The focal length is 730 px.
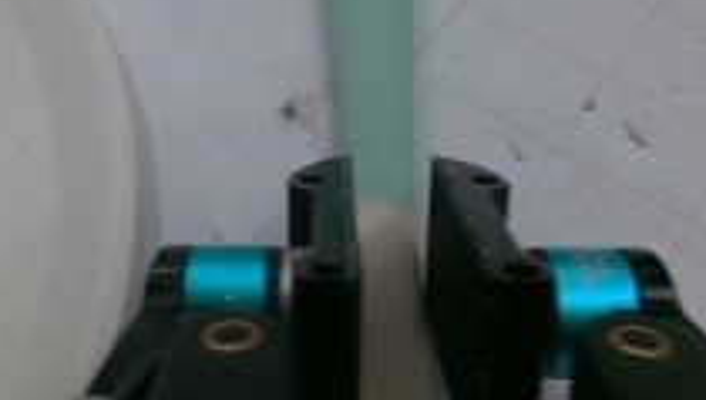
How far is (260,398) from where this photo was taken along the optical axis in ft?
0.191

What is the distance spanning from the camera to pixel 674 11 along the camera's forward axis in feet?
0.466

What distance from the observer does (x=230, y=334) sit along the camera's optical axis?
67mm

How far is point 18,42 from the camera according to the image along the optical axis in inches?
4.88

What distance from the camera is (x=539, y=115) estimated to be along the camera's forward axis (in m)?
0.129

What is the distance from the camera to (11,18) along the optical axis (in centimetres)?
12.7

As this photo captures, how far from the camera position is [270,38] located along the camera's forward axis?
5.44 inches

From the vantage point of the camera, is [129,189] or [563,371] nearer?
[563,371]

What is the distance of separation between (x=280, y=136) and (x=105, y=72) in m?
0.031

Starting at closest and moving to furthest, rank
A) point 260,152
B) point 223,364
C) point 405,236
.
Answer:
point 223,364
point 405,236
point 260,152

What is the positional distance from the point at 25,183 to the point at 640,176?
0.098 meters

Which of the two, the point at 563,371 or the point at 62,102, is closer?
the point at 563,371

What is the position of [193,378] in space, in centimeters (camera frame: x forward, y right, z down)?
(6.0, -1.3, 1.5)

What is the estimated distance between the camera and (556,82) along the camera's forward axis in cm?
13.3

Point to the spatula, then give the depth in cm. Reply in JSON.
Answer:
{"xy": [371, 21], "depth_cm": 13.2}

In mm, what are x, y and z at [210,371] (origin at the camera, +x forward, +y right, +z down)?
(61, -12, 14)

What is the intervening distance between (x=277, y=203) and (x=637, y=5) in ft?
0.267

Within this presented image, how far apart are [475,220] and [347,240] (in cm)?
1.4
